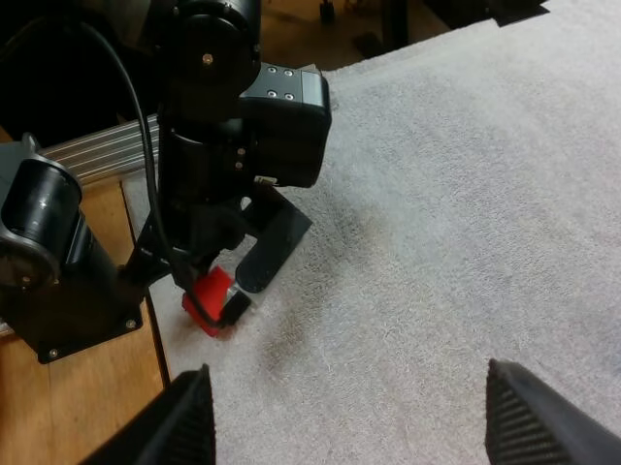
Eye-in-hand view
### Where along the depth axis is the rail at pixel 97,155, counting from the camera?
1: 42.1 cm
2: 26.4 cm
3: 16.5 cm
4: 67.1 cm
4

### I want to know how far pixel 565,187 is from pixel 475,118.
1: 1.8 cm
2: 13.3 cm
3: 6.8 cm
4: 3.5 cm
2

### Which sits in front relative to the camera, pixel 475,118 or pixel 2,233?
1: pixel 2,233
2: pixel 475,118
1

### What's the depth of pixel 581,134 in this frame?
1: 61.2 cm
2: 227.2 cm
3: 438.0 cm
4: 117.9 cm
1

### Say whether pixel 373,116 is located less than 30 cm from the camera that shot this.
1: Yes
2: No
2

